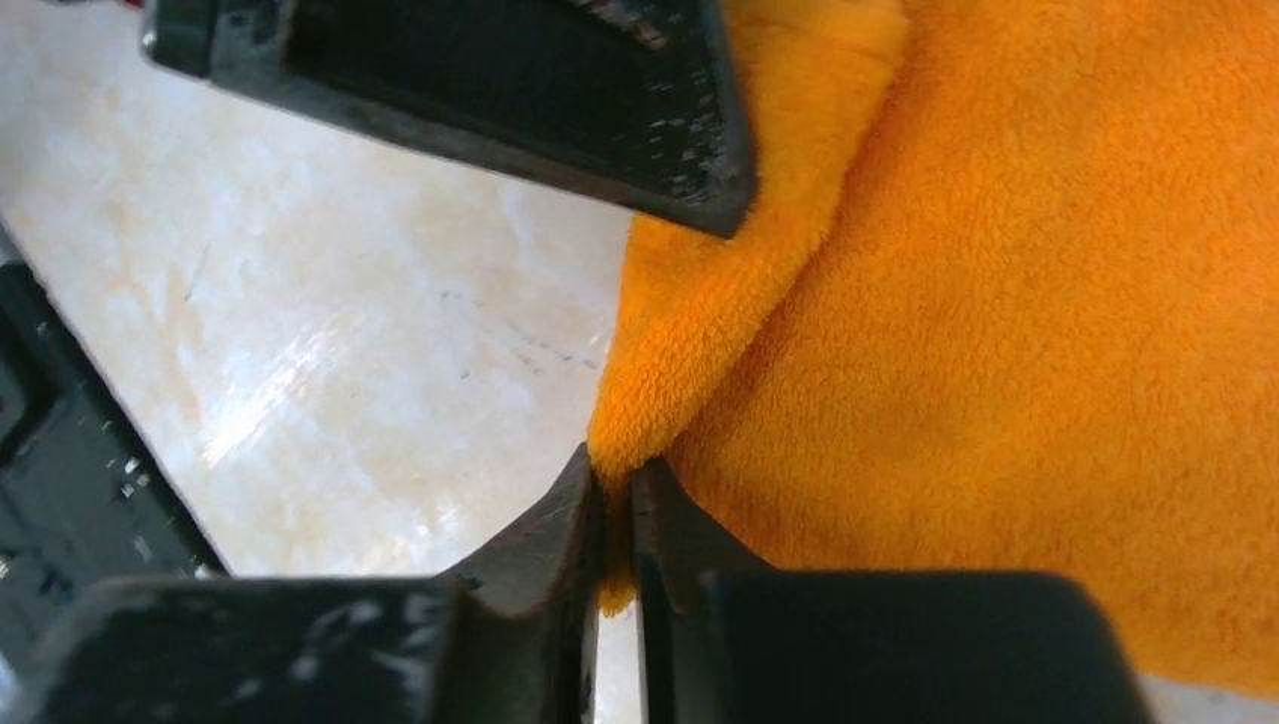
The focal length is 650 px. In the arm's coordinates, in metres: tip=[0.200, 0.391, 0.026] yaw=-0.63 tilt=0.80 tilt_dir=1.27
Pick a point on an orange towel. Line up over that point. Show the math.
Orange towel: at (943, 377)
Spot straight below the gripper: (625, 453)
Error right in the picture ≈ 0.066 m
Error up in the picture ≈ 0.022 m
Picture right, in the arm's axes = (cos(yaw), sin(yaw)) = (cos(-0.63), sin(-0.63)) = (0.808, -0.589)
Picture up, in the arm's axes = (-sin(yaw), cos(yaw)) = (0.589, 0.808)
Move = error right × picture right + error up × picture up = 0.066 × (0.808, -0.589) + 0.022 × (0.589, 0.808) = (0.066, -0.021) m
Goal = tip + move = (0.200, 0.391) + (0.066, -0.021) = (0.266, 0.370) m
Distance to move = √(0.066² + (-0.021)²) = 0.069 m
Lined up before the move (within 0.02 m)? 0.069 ≥ 0.02, so no
